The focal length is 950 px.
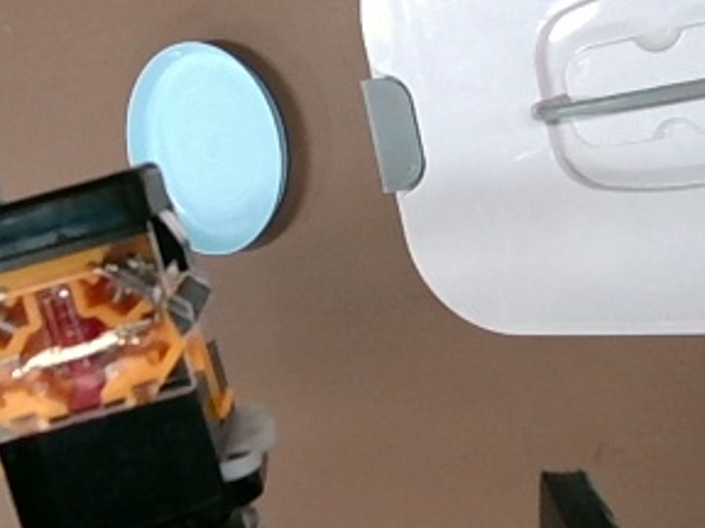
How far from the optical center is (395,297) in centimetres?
74.3

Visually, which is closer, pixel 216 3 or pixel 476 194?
pixel 476 194

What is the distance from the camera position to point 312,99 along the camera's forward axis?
739 millimetres

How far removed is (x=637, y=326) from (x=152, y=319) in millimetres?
368

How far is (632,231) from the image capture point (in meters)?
0.459

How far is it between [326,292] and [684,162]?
1.294ft

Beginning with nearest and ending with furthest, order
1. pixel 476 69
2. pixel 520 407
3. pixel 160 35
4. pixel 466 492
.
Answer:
pixel 476 69 < pixel 520 407 < pixel 466 492 < pixel 160 35

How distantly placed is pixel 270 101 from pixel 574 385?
313 mm

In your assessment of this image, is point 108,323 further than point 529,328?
No

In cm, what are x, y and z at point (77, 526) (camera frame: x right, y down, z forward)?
(-4.1, 3.9, 14.5)

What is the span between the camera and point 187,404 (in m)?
0.143

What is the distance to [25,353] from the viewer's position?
0.144 m

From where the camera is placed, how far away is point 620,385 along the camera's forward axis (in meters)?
0.654

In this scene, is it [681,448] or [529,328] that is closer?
[529,328]

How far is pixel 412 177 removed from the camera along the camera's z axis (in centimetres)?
52.0

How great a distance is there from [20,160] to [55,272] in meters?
0.898

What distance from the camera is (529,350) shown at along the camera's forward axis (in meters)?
0.687

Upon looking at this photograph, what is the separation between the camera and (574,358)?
2.192 feet

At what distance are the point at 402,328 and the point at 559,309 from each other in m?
0.266

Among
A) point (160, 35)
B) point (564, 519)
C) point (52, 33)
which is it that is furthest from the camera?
point (52, 33)

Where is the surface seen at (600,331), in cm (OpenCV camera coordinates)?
(12.4, 3.3, 48.3)

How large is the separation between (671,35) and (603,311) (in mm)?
140

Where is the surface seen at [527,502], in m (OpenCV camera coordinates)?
(0.128, 0.173, 0.723)
